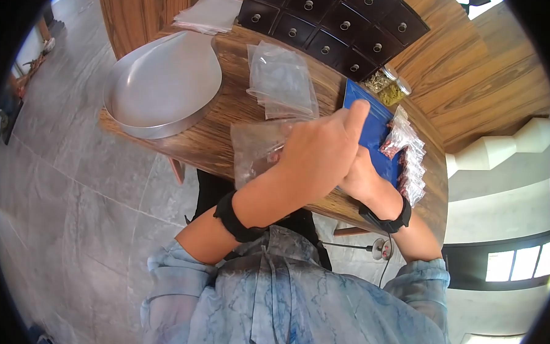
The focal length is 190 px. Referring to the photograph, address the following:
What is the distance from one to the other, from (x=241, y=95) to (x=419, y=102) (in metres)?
0.854

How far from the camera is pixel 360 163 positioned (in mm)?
227

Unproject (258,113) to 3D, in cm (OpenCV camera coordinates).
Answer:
(-3.2, -11.5, 35.6)

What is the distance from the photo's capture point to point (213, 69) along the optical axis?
0.295 metres

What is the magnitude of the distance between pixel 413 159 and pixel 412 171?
0.119 feet

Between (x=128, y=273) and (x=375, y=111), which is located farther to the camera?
(x=128, y=273)

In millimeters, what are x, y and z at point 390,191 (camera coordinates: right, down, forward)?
(181, 28, 256)

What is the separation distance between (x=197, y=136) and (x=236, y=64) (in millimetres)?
192

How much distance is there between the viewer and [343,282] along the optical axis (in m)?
0.237

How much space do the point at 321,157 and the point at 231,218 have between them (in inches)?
4.69

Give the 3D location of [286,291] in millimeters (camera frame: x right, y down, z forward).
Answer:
(14, 146, 199)

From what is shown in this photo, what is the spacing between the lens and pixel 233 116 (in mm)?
335

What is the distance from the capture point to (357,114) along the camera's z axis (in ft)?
0.545

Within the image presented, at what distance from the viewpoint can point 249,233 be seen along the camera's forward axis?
0.210 metres

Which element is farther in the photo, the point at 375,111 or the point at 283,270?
the point at 375,111

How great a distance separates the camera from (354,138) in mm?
169

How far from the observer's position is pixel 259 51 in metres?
0.372

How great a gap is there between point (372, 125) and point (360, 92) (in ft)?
0.328

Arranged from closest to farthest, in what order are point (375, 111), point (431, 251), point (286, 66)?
point (431, 251) → point (286, 66) → point (375, 111)

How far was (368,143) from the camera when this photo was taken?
0.482m

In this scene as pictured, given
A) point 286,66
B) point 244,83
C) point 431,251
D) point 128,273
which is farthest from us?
point 128,273

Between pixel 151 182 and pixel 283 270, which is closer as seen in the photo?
pixel 283 270

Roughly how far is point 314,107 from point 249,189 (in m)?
0.265
